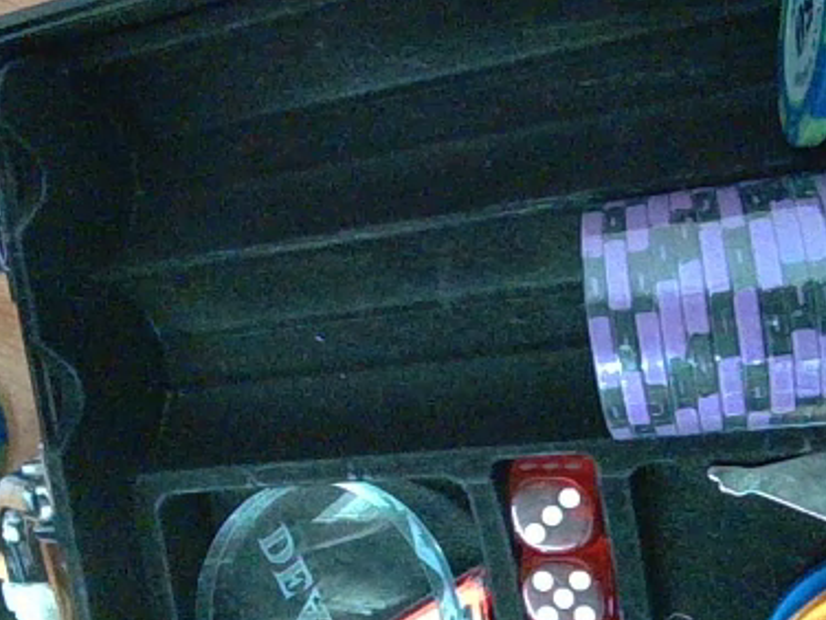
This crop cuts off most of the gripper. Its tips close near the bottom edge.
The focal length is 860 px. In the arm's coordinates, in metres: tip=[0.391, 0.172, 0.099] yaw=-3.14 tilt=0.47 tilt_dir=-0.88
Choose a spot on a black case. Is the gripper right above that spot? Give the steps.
Black case: at (302, 161)
Spot straight below the gripper: (538, 465)
Offset right in the image ≈ -0.054 m
Offset up in the image ≈ 0.056 m
Image right, in the arm's axes = (cos(yaw), sin(yaw)) = (cos(-3.14), sin(-3.14)) = (-1.000, -0.002)
Image up, in the arm's axes = (-sin(yaw), cos(yaw)) = (0.002, -1.000)
Move = offset right × image right + offset up × image up = -0.054 × (-1.000, -0.002) + 0.056 × (0.002, -1.000) = (0.054, -0.056) m
Target = tip + move = (0.391, 0.172) + (0.054, -0.056) = (0.445, 0.116) m
Distance to move = √(0.054² + (-0.056)²) = 0.078 m
Lined up (within 0.02 m)? 0.078 ≥ 0.02, so no
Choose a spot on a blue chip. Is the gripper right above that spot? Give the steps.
Blue chip: at (816, 34)
Spot straight below the gripper: (538, 465)
Offset right in the image ≈ 0.042 m
Offset up in the image ≈ 0.071 m
Image right, in the arm's axes = (cos(yaw), sin(yaw)) = (cos(-3.14), sin(-3.14)) = (-1.000, -0.002)
Image up, in the arm's axes = (-sin(yaw), cos(yaw)) = (0.002, -1.000)
Move = offset right × image right + offset up × image up = 0.042 × (-1.000, -0.002) + 0.071 × (0.002, -1.000) = (-0.042, -0.071) m
Target = tip + move = (0.391, 0.172) + (-0.042, -0.071) = (0.349, 0.101) m
Distance to move = √((-0.042)² + (-0.071)²) = 0.082 m
Lined up (within 0.02 m)? 0.082 ≥ 0.02, so no
